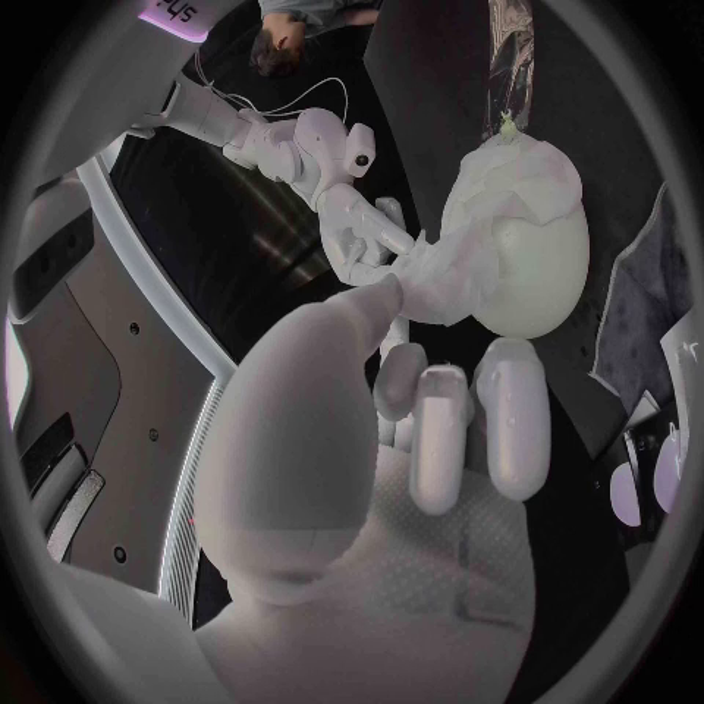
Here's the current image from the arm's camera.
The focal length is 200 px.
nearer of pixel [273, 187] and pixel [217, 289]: Pixel [273, 187]
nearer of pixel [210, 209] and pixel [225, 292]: Pixel [210, 209]
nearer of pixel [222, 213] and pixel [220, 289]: Pixel [222, 213]
